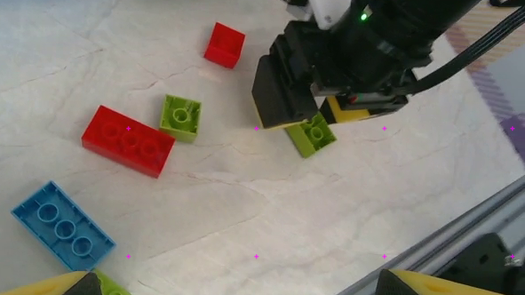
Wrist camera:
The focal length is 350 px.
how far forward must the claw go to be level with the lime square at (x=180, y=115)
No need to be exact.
~22 centimetres
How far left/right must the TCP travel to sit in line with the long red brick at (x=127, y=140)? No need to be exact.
left 8 centimetres
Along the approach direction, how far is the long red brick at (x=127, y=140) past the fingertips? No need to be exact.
~18 centimetres
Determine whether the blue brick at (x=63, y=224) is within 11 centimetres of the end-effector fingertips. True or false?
false
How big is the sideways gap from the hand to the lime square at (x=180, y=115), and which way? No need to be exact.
left 5 centimetres
